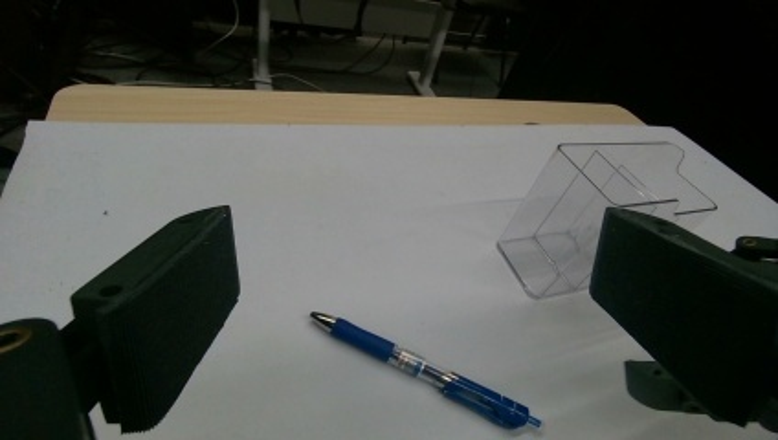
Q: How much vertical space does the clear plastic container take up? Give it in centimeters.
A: roughly 10.2 cm
